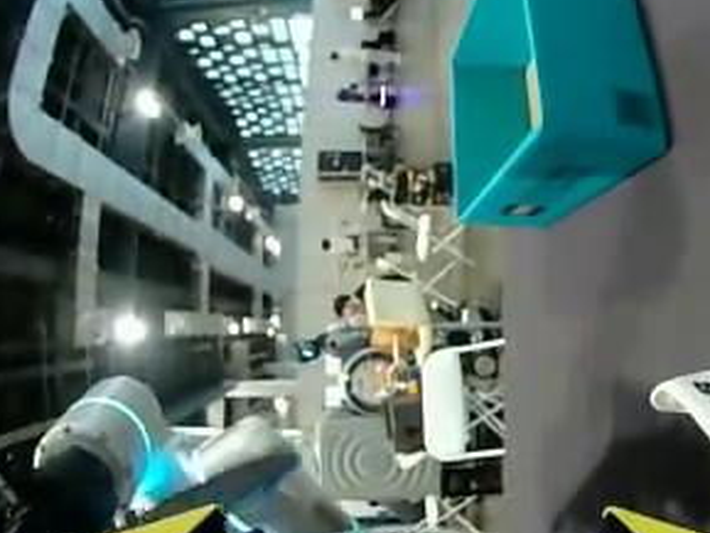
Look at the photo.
How far away does the point at <337, 472> sit from the point where this was shot? Answer in a sentence.
The camera sees the point at <337, 472> at a depth of 3.07 m.

How far is the point at <573, 293> from where the picture was taken? Answer in a sentence.
The scene depth at the point at <573, 293> is 0.67 m.

Give me the range from the camera to the point at <20, 426>. Answer in a sentence.
From the viewpoint of this photo, the point at <20, 426> is 4.85 m away.

Does the point at <251, 141> or the point at <101, 182> sit farther from the camera? Answer in a sentence.
Between the point at <251, 141> and the point at <101, 182>, the object deeper in the scene is the point at <251, 141>.

